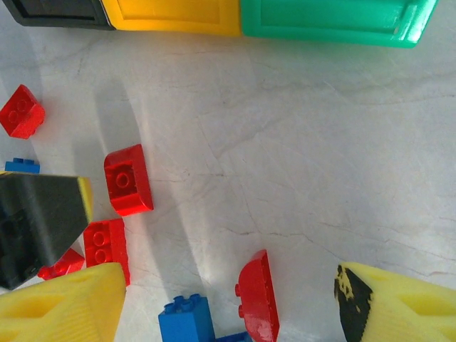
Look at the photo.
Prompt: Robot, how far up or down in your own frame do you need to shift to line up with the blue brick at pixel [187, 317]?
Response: 13cm down

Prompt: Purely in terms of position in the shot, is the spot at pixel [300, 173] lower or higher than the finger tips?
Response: higher

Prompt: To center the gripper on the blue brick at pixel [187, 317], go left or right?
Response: left

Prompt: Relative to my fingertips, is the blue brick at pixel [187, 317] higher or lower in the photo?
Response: lower

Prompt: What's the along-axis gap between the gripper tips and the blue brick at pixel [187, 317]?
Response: 8cm

